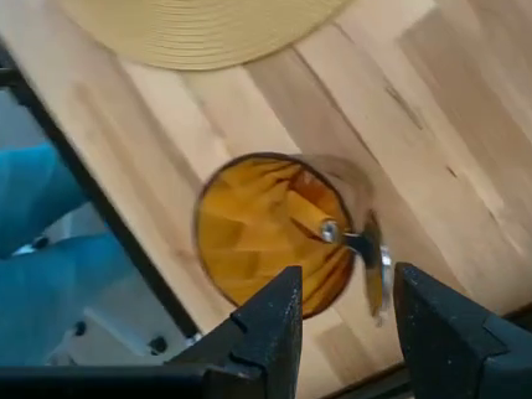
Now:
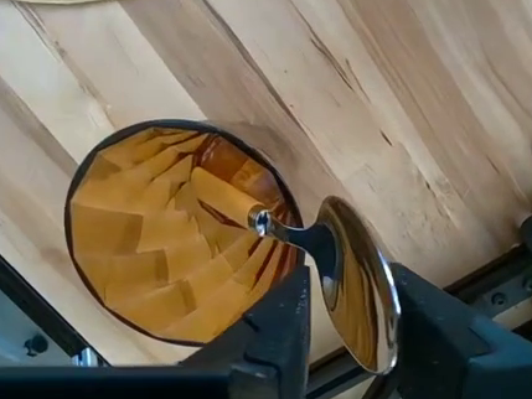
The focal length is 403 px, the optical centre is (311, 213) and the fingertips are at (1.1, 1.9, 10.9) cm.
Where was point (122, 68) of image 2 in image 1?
[241, 114]
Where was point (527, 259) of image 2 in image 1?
out of view
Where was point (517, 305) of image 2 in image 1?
out of view
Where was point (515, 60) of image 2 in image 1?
out of view
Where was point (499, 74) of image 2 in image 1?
out of view
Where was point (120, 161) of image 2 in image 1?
[232, 181]
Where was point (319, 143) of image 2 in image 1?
[392, 174]
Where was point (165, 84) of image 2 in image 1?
[272, 127]
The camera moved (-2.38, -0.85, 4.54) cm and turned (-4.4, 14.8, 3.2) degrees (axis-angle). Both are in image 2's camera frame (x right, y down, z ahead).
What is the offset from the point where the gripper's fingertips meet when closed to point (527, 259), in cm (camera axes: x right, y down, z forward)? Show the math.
Match in image 1: out of view, so can't triangulate
Depth ≈ 24.3 cm
Right of the camera = (x - centre x) * depth / focal length = (527 - 311) * 24.3 / 403 = 13.0 cm
Down from the camera = (y - centre y) * depth / focal length = (259 - 213) * 24.3 / 403 = 2.8 cm
Offset = (right, down, depth) - fingertips = (13.0, 2.8, 24.3) - (1.1, 1.9, 10.9) = (11.9, 0.9, 13.4) cm
Would closing now pinch that exact spot? no
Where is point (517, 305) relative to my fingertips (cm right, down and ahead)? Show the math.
Match in image 1: out of view, so can't triangulate
Depth ≈ 26.8 cm
Right of the camera = (x - centre x) * depth / focal length = (517 - 311) * 26.8 / 403 = 13.7 cm
Down from the camera = (y - centre y) * depth / focal length = (305 - 213) * 26.8 / 403 = 6.1 cm
Offset = (right, down, depth) - fingertips = (13.7, 6.1, 26.8) - (1.1, 1.9, 10.9) = (12.6, 4.2, 15.9) cm
Would closing now pinch that exact spot? no
